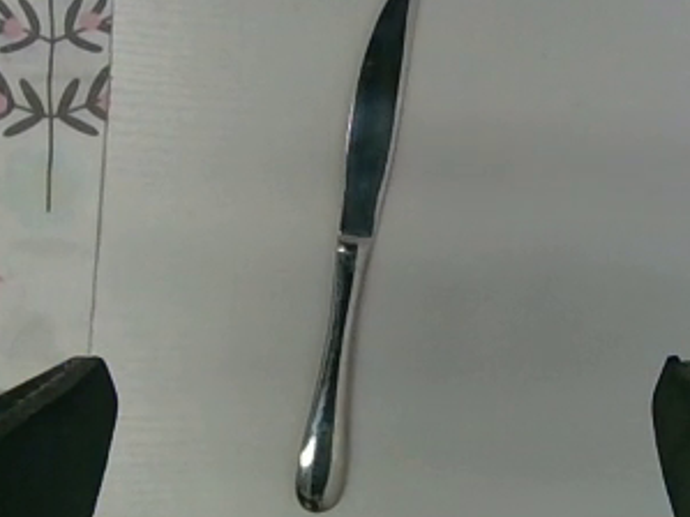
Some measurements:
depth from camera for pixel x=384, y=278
312 millimetres.
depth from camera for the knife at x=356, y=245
309 millimetres.
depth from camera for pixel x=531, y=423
328 millimetres.
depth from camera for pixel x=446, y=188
311 millimetres.
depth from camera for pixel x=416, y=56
303 millimetres.
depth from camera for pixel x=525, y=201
316 millimetres.
